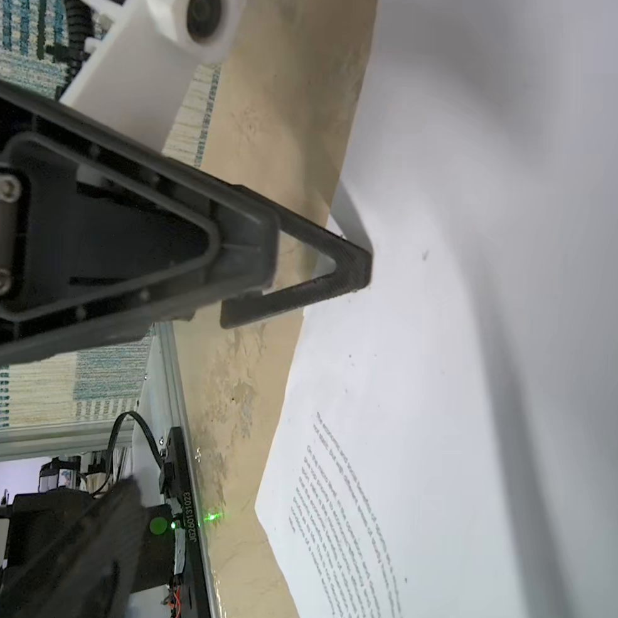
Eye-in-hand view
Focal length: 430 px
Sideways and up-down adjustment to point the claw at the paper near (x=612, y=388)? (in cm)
right 7.0 cm, then up 1.9 cm
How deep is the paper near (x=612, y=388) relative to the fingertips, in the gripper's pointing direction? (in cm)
roughly 1.4 cm
